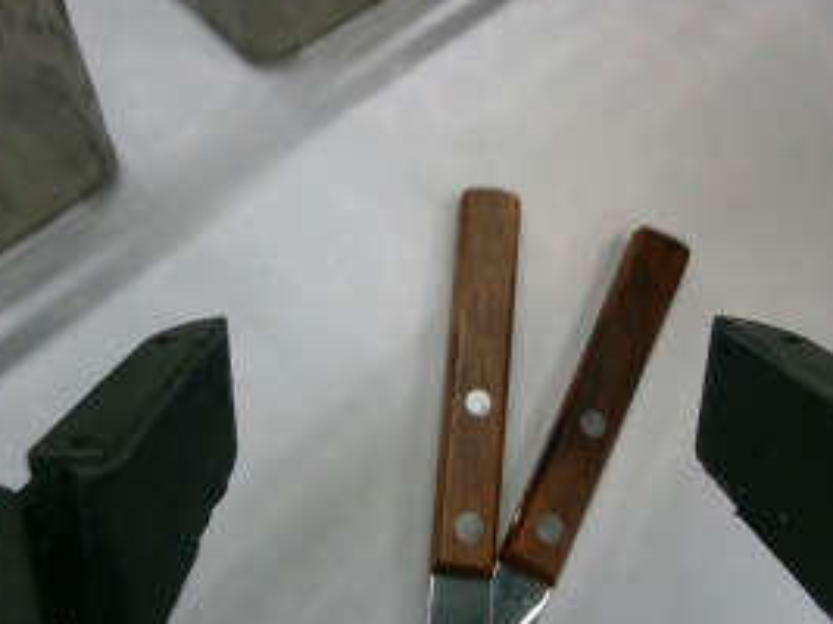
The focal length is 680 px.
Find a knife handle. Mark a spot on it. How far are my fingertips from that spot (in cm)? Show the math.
Where the fingertips would meet: pixel (472, 354), depth ≈ 11.4 cm
Knife handle: pixel (588, 425), depth ≈ 15.6 cm
Ahead = object depth - fingertip depth = 15.6 - 11.4 = 4.2 cm
Right of the fingertips ≈ 3.0 cm
Down from the fingertips ≈ 1.9 cm
Distance = √(ahead² + right² + down²) = √(4.2² + 3.0² + 1.9²) = 5.5 cm
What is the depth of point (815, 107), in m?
0.23
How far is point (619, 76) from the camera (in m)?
0.22
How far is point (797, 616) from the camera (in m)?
0.15
